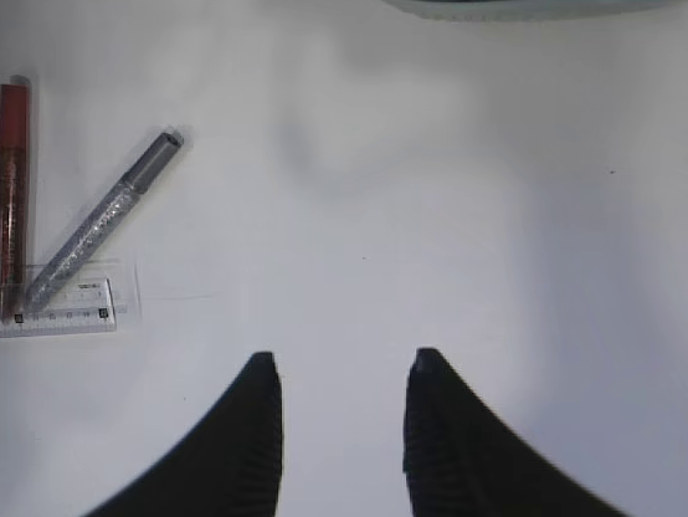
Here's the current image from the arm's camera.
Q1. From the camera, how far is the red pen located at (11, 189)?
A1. about 32.7 cm

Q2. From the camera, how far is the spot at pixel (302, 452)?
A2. about 33.7 cm

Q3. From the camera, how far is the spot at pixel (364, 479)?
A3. about 33.3 cm

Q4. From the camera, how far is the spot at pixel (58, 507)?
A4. about 37.2 cm

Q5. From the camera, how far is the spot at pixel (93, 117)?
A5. about 32.1 cm

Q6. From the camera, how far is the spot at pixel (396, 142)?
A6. about 29.7 cm

